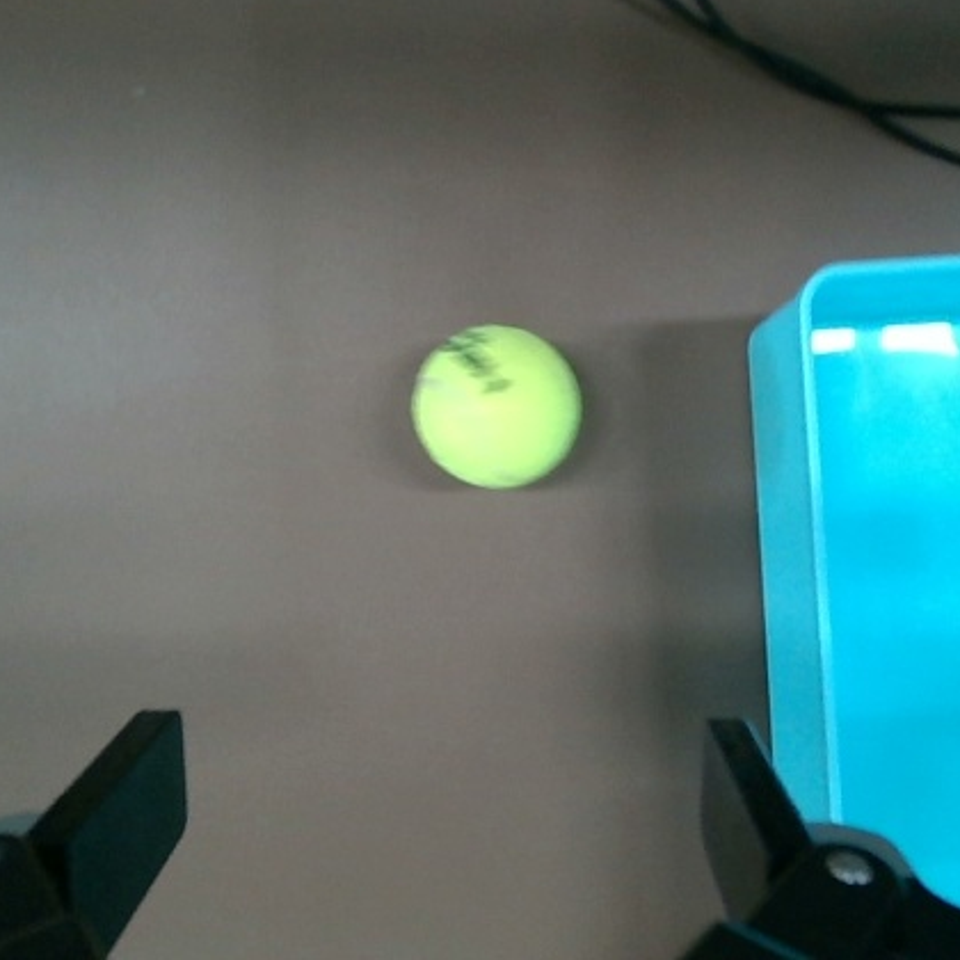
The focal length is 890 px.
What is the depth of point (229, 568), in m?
0.397
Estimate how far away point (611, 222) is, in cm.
39.9
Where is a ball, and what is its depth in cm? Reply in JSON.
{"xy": [497, 408], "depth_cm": 34.4}
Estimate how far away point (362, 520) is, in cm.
39.7
